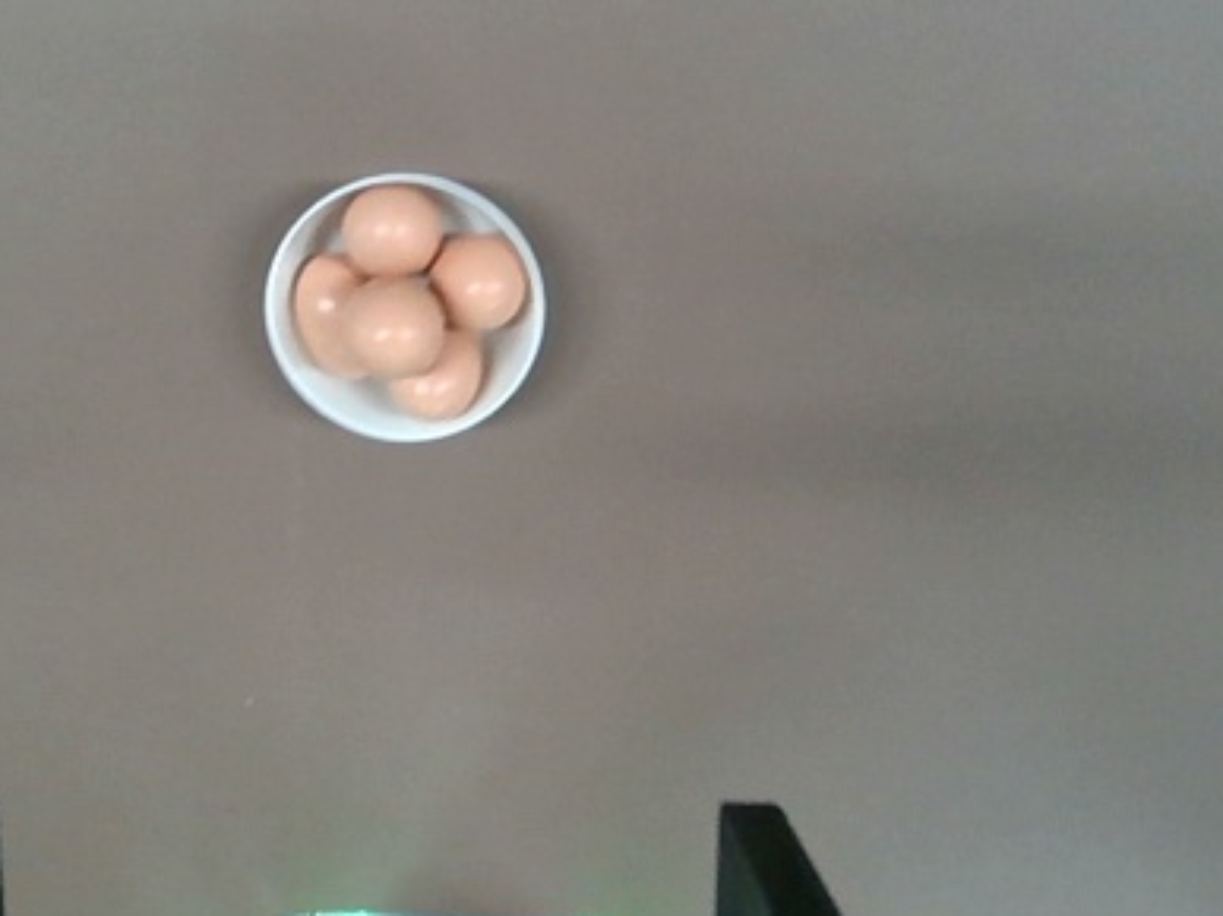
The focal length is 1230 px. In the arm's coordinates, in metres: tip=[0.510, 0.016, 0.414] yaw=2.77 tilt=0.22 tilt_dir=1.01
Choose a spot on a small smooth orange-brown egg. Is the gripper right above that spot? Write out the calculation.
Small smooth orange-brown egg: at (481, 276)
Where the gripper would land: (454, 218)
Offset right in the image ≈ 0.013 m
Offset up in the image ≈ -0.017 m
Image right, in the arm's axes = (cos(yaw), sin(yaw)) = (cos(2.77), sin(2.77)) = (-0.932, 0.363)
Image up, in the arm's axes = (-sin(yaw), cos(yaw)) = (-0.363, -0.932)
Move = offset right * image right + offset up * image up = 0.013 * (-0.932, 0.363) + (-0.017) * (-0.363, -0.932) = (-0.006, 0.021) m
Goal = tip + move = (0.510, 0.016) + (-0.006, 0.021) = (0.504, 0.037) m
Length of the move = sqrt((-0.006)^2 + 0.021^2) = 0.022 m
Lined up (within 0.02 m)? 0.022 >= 0.02, so no
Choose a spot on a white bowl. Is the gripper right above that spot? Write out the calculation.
White bowl: at (361, 409)
Where the gripper would land: (454, 218)
Offset right in the image ≈ -0.042 m
Offset up in the image ≈ -0.083 m
Image right, in the arm's axes = (cos(yaw), sin(yaw)) = (cos(2.77), sin(2.77)) = (-0.932, 0.363)
Image up, in the arm's axes = (-sin(yaw), cos(yaw)) = (-0.363, -0.932)
Move = offset right * image right + offset up * image up = -0.042 * (-0.932, 0.363) + (-0.083) * (-0.363, -0.932) = (0.069, 0.062) m
Goal = tip + move = (0.510, 0.016) + (0.069, 0.062) = (0.579, 0.078) m
Length of the move = sqrt(0.069^2 + 0.062^2) = 0.093 m
Lined up (within 0.02 m)? 0.093 >= 0.02, so no
